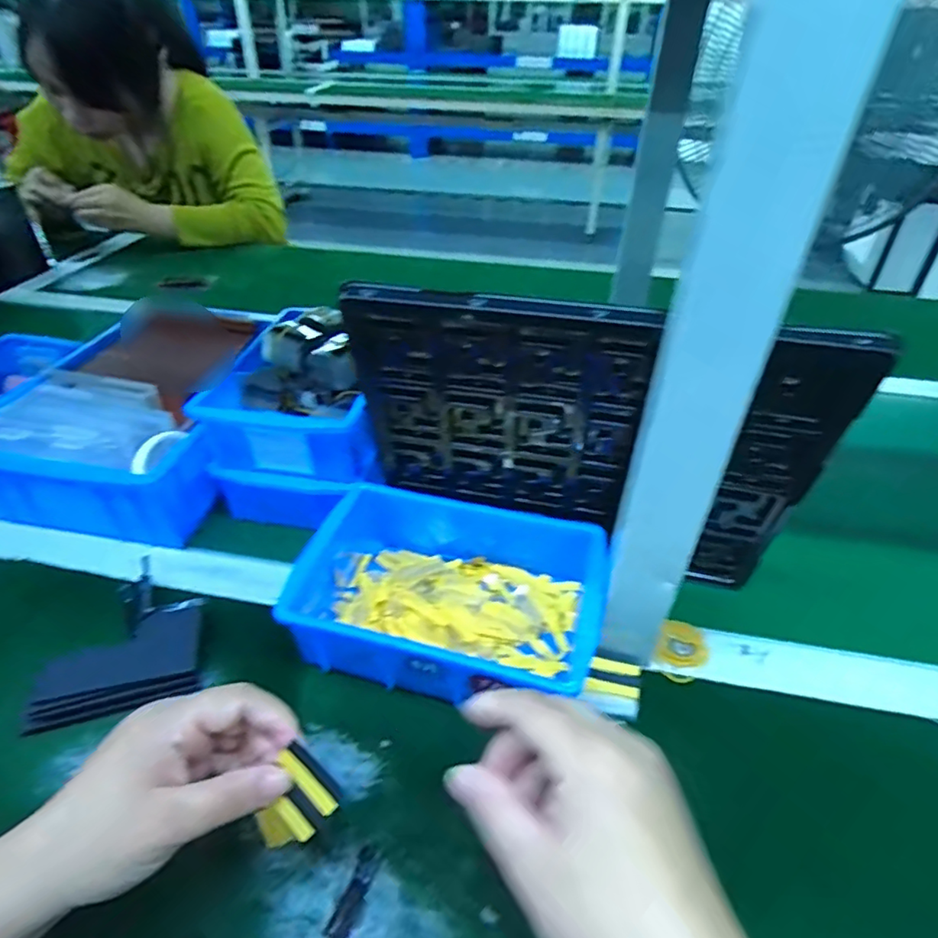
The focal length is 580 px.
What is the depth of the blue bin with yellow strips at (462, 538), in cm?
41.3
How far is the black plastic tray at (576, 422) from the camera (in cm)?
39.2
